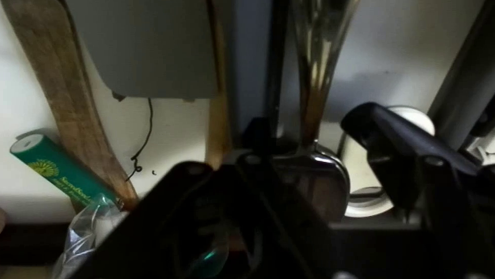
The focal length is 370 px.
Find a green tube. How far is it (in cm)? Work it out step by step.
Pixel: (40, 153)
Edge pixels: (21, 139), (97, 195)
Span in pixels = sqrt((97 - 21)**2 + (195 - 139)**2) = 94 px
True span ~ 5.8 cm
Distance = focal length * true span / span in pixels = 370 * 5.8 / 94 = 22.8 cm
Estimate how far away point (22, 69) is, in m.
0.189
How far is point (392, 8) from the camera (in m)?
0.155
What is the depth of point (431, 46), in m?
0.171
